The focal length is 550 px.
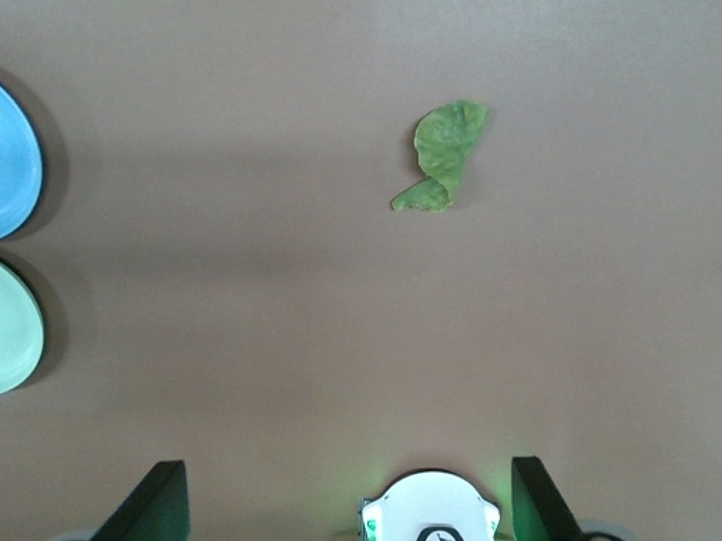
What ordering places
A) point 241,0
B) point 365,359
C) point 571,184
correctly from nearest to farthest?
point 241,0, point 571,184, point 365,359

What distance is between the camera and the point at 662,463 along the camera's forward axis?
0.724 m

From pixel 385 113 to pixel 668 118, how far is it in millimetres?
303

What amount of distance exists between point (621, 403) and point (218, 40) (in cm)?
64.1

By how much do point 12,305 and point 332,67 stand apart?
0.460 metres

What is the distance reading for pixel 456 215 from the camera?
0.614 metres

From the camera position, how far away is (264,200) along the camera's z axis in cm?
61.6

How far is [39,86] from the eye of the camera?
0.581 m

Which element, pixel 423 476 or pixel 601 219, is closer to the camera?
pixel 601 219

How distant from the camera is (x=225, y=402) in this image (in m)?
0.710

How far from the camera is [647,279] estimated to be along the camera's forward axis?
24.89 inches

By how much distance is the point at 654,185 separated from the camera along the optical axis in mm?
593

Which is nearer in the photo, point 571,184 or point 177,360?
point 571,184

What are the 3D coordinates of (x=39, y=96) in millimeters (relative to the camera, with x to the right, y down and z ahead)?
(-335, -182, 585)

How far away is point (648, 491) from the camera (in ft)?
2.435

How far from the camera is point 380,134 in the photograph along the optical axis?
586mm

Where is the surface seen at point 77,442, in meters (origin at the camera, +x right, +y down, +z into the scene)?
(-0.371, 0.225, 0.740)

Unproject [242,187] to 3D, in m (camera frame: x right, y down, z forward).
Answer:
(-0.129, -0.092, 0.611)

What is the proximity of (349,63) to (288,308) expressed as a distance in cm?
28.5

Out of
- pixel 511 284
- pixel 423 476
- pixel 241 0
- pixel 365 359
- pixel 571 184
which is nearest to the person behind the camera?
pixel 241 0

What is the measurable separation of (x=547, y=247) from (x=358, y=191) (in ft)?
0.740

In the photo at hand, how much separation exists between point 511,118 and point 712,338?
37.7cm
